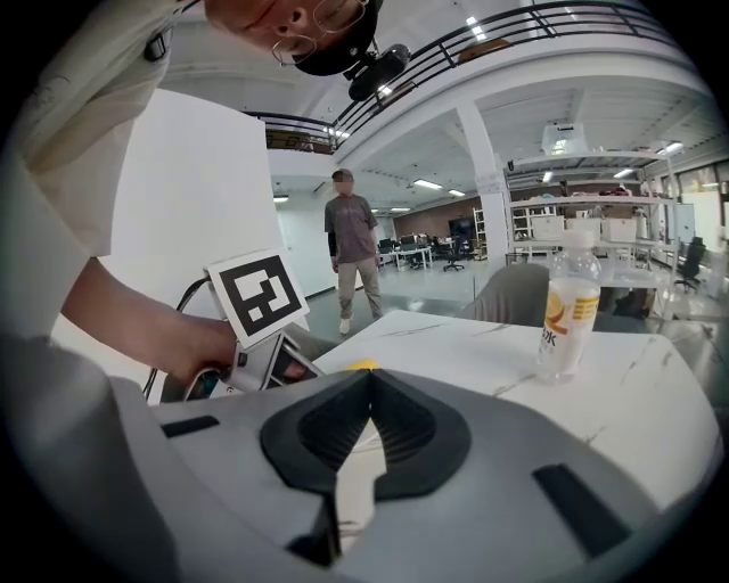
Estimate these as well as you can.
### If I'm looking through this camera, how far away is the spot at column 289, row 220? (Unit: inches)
137.9 inches

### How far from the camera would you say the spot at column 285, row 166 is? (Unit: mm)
2383 millimetres

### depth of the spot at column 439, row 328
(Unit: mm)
386 millimetres

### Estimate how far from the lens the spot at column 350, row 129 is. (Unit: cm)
262.5 centimetres

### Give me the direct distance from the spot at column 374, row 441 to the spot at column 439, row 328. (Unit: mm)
284 millimetres

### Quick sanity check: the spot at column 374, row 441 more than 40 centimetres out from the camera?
no

